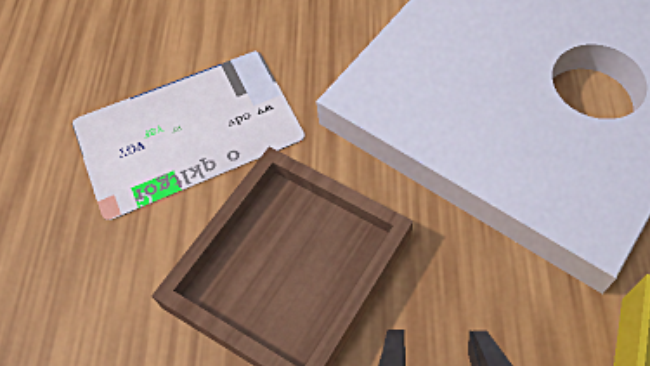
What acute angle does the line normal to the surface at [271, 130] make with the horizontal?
90°
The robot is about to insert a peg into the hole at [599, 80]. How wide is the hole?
39 millimeters
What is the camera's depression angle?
61°
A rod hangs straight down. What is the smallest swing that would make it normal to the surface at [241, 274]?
0°
